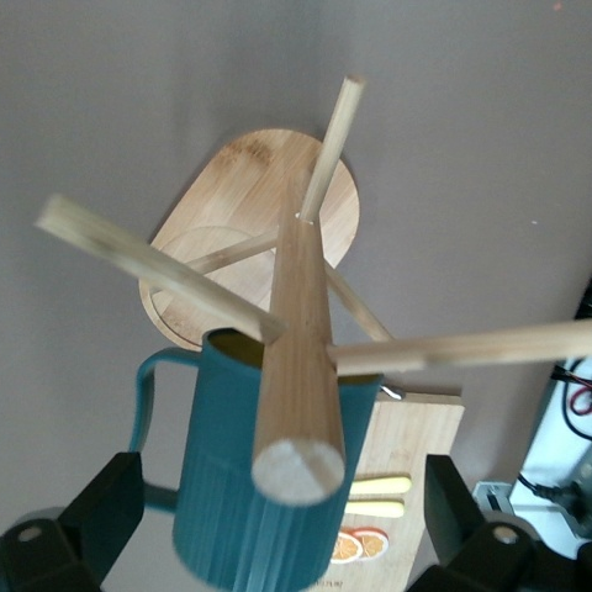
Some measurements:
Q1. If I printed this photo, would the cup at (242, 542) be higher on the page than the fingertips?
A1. No.

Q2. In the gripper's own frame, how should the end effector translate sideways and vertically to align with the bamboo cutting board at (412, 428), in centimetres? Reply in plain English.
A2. The in-plane displacement from the gripper axis to the bamboo cutting board at (412, 428) amounts to 11.0 cm to the right and 9.4 cm down.

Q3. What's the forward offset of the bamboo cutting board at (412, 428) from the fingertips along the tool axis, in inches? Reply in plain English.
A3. The bamboo cutting board at (412, 428) lies ahead of the gripper tips, along the gripper axis, by 12.2 in.

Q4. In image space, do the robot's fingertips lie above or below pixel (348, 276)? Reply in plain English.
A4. In the photo, the robot's fingertips are below pixel (348, 276).

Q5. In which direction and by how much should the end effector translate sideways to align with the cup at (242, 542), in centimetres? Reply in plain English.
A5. Taken left-right from the claw, the cup at (242, 542) is located 1.4 cm to the left.

